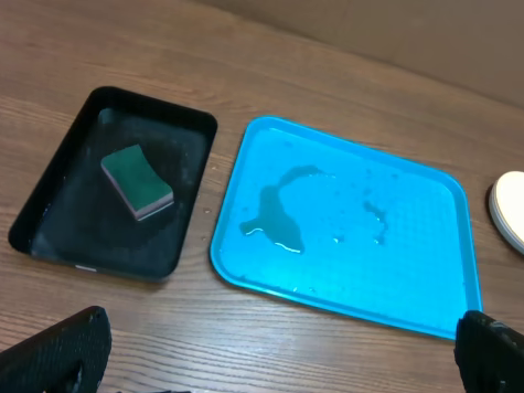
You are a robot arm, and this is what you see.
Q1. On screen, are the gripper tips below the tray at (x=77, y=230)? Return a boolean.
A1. true

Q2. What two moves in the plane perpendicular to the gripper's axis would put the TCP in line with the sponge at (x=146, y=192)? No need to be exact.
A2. 18 cm left; 13 cm down

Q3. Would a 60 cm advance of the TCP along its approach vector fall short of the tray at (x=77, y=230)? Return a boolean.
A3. false

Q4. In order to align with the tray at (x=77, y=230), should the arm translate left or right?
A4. left

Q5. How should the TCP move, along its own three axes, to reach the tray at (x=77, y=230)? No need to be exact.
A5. 26 cm left; 16 cm down; 31 cm forward

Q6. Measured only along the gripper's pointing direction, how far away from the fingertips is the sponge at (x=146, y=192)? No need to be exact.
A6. around 35 cm

